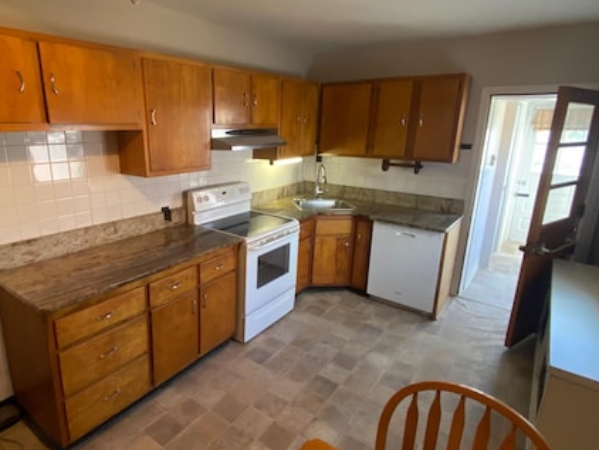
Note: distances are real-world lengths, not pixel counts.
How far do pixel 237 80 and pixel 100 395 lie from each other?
7.64 ft

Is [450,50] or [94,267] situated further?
[450,50]

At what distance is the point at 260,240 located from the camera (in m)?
2.83

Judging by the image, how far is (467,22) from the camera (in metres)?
2.96

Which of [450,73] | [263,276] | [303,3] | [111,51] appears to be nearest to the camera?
[111,51]

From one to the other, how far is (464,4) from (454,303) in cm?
261

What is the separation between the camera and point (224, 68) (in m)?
2.67

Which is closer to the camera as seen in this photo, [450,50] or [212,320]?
[212,320]

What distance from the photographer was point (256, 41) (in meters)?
3.36

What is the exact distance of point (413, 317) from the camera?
11.6 ft

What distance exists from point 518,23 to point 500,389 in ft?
8.72

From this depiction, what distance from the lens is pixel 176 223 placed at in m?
2.85

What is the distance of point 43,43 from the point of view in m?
1.59

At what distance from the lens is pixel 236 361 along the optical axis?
106 inches

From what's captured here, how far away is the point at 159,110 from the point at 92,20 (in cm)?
64

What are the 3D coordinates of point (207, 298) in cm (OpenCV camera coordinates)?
(-66, 52, 251)

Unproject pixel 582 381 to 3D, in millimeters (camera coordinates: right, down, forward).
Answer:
(1212, 685, 1827)

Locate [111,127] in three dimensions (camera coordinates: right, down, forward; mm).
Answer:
(-1078, -555, 1950)

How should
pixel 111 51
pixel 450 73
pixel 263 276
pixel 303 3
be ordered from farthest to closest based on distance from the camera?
1. pixel 450 73
2. pixel 263 276
3. pixel 303 3
4. pixel 111 51

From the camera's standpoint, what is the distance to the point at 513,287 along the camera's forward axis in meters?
4.40

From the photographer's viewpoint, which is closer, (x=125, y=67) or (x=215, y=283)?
(x=125, y=67)

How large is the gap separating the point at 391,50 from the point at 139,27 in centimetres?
241

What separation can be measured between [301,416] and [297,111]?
2.61m
